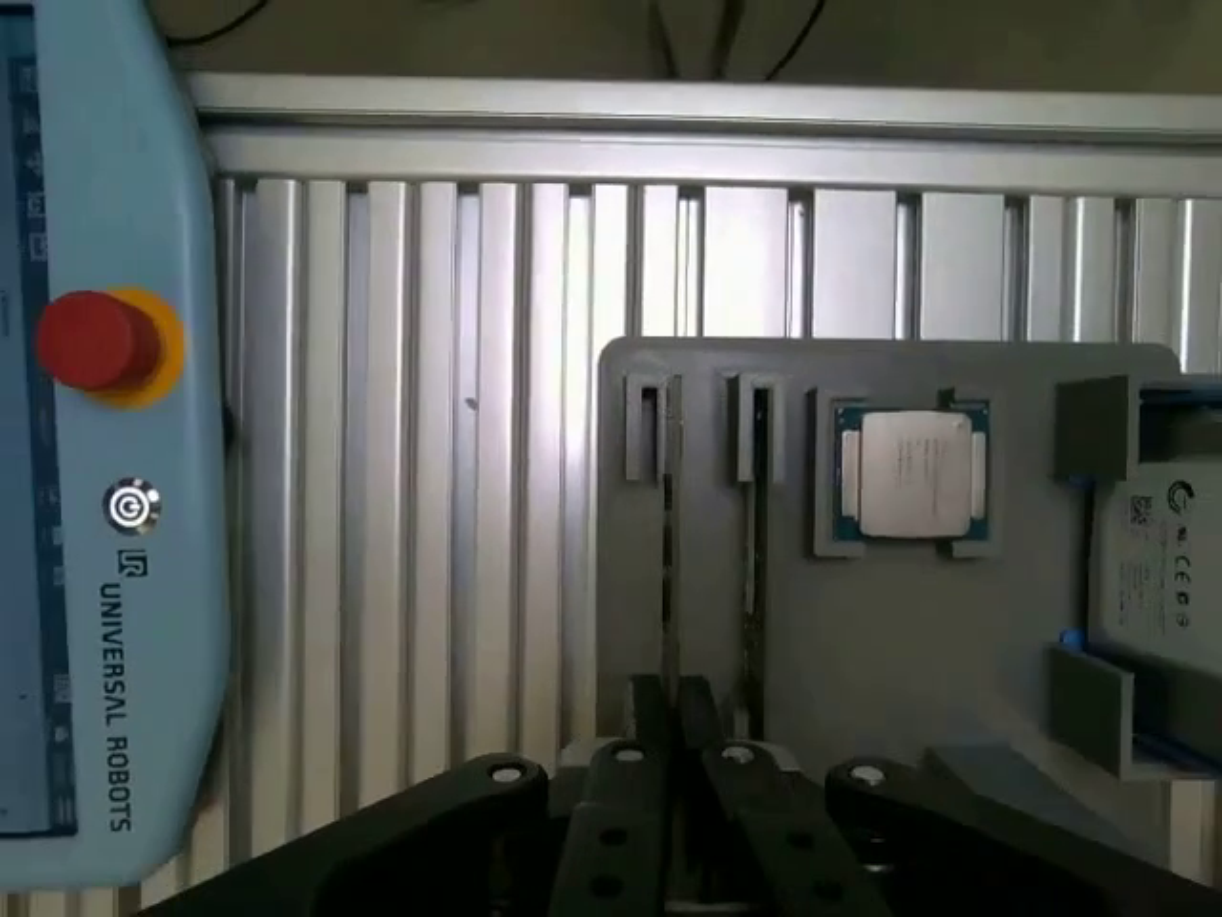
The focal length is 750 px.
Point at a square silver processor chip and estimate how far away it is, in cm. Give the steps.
Position in the image: (913, 463)
Edges: (842, 474), (982, 474)
Size in the image = 982 − 842 = 140 px
Physical size ≈ 4.7 cm
Distance from the camera = focal length × physical size ÷ size in the image = 750 × 4.7 ÷ 140 = 25.2 cm
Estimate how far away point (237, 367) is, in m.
0.270
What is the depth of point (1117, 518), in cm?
24.2
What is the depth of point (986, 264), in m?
0.270
